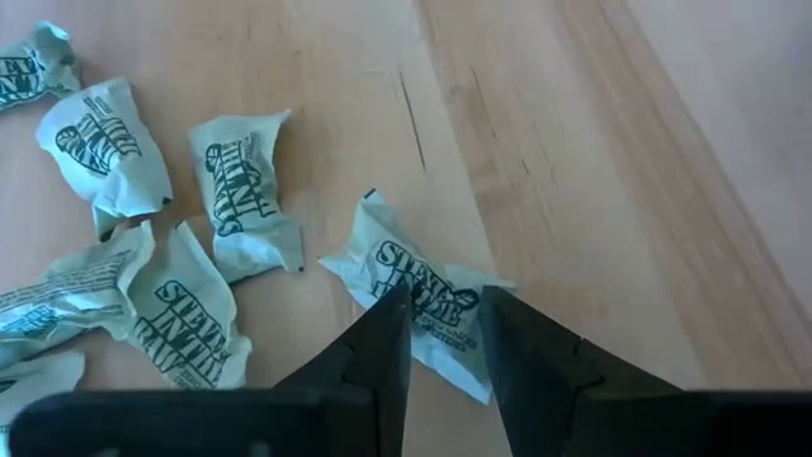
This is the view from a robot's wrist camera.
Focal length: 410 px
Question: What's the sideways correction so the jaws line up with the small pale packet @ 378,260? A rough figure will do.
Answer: left 18 mm

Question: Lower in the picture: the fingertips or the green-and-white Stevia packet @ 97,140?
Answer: the fingertips

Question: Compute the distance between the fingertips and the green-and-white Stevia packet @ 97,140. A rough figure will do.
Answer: 107 mm

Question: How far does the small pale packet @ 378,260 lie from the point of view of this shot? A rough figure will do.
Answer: 106 mm

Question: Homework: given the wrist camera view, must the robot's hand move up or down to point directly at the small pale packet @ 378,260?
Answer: up

